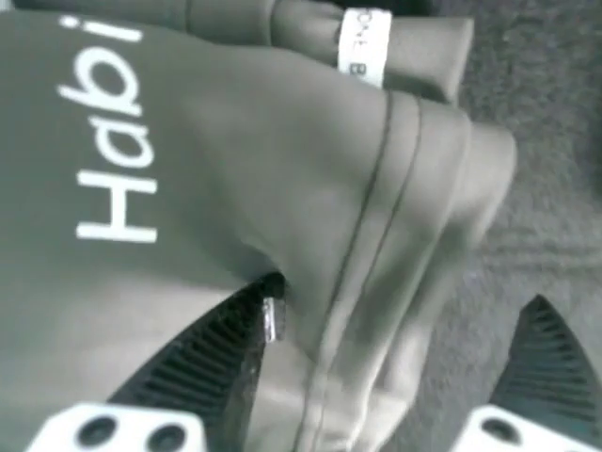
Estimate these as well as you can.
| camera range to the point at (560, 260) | 0.14 m |
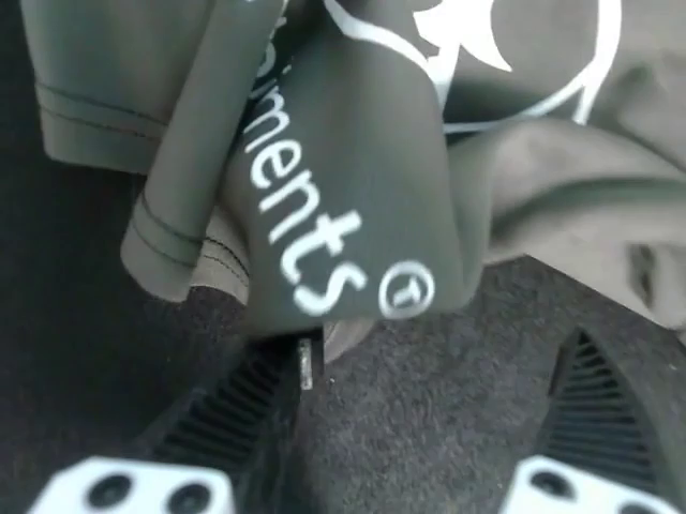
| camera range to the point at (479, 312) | 0.18 m |
